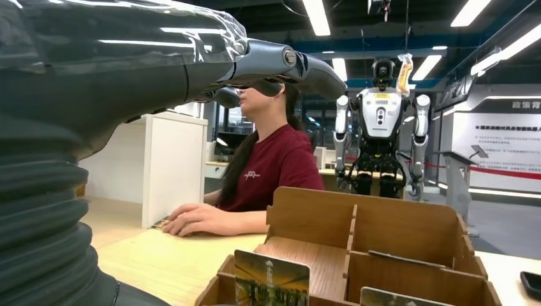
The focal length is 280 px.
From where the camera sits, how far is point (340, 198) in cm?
31.4

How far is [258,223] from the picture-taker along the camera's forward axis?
587mm
